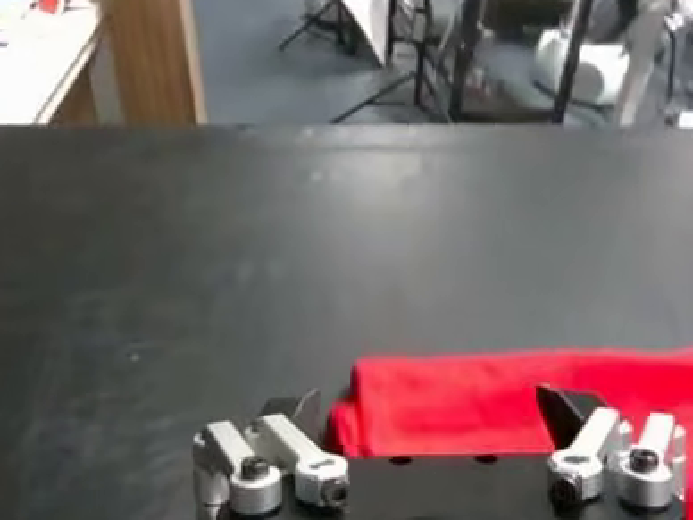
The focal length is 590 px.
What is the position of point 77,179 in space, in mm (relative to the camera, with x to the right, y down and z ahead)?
(-210, -63, 484)

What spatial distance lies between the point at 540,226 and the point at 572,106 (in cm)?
257.6

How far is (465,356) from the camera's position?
12.82 inches

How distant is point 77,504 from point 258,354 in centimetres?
11.2

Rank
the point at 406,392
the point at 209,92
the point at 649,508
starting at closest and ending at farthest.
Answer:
the point at 649,508 < the point at 406,392 < the point at 209,92

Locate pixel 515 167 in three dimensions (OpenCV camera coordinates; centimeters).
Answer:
(15.8, -8.7, 53.6)

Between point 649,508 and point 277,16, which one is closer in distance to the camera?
point 649,508

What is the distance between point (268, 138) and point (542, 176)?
255mm

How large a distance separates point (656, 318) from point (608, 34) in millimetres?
2950

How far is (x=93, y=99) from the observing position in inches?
42.23

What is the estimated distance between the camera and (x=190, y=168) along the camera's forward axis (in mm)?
506

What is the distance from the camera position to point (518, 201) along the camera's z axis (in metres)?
0.49

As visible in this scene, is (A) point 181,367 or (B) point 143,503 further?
(A) point 181,367

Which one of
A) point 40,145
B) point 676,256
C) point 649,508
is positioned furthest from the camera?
point 40,145

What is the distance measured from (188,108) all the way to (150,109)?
124 millimetres

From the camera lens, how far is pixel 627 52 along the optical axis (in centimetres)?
261.7

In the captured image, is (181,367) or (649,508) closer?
(649,508)

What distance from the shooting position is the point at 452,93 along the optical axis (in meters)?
2.32

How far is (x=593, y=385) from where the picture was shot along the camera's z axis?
1.023ft

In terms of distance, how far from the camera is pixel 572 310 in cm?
38.1

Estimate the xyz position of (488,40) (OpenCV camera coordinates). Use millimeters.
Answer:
(882, -1358, 3555)

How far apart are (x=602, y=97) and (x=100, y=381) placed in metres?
2.84

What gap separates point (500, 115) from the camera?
2.57m
